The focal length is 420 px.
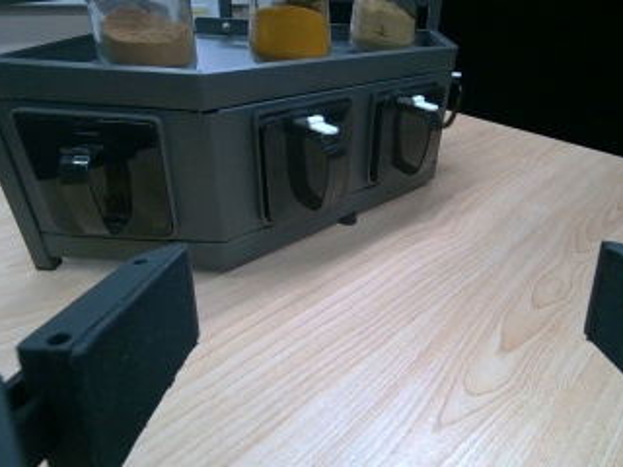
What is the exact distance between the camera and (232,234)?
0.347m

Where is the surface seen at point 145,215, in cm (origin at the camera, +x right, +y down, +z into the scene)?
(-12.6, -1.4, 33.4)

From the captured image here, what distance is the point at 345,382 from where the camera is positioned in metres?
0.260

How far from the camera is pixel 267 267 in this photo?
36.8cm

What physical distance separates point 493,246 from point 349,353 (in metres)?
0.208

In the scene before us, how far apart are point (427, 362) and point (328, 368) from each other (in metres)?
0.066

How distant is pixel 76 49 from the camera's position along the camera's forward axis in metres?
0.372

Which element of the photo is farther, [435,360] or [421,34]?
[421,34]

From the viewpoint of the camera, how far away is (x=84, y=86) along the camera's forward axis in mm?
287

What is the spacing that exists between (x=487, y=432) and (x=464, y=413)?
16mm

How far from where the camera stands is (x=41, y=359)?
6.0cm

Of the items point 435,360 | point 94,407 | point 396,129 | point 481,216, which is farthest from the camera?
point 481,216

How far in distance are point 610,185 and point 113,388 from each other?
655mm

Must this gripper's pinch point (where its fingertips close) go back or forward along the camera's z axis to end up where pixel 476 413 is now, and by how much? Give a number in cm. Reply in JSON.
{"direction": "forward", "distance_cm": 12.6}

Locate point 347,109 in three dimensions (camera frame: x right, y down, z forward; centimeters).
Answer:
(3.1, -10.6, 36.1)

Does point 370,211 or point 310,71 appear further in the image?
point 370,211

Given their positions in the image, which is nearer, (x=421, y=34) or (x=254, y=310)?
(x=254, y=310)

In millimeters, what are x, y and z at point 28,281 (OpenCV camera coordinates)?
(-223, 38, 351)

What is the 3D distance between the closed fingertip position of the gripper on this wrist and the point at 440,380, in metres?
0.182

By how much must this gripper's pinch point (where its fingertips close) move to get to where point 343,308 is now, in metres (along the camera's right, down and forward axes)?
(0.006, 0.049, 0.210)

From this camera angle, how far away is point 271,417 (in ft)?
0.784

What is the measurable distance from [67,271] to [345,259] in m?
0.232

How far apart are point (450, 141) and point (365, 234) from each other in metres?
0.371

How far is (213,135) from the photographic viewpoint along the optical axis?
0.974ft

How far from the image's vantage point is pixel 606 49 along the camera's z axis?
0.836 m

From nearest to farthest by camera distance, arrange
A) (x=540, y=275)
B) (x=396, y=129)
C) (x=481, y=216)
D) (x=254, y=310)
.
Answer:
(x=254, y=310), (x=540, y=275), (x=396, y=129), (x=481, y=216)

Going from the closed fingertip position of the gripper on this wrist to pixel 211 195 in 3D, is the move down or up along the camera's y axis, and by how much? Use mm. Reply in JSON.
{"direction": "up", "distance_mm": 36}
